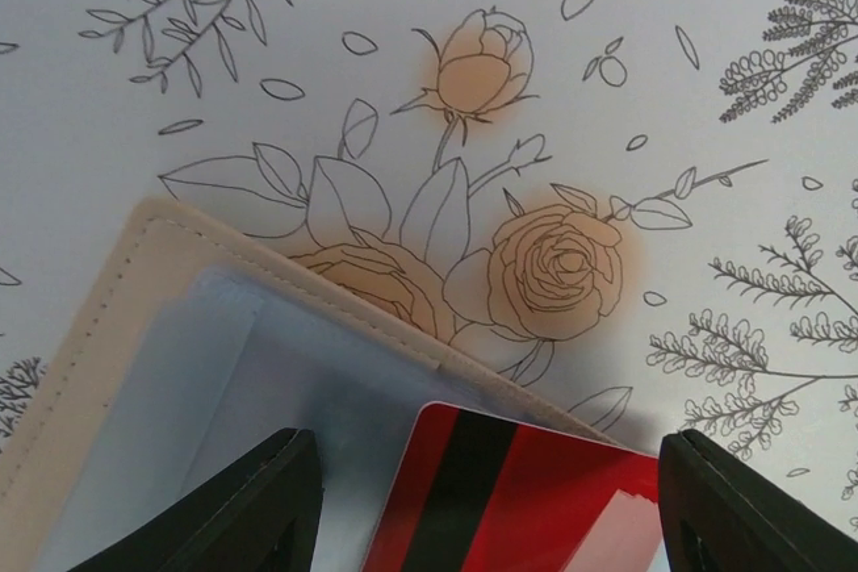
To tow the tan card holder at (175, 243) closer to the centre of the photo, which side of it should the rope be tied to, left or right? right
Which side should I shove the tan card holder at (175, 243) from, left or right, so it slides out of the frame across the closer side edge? right
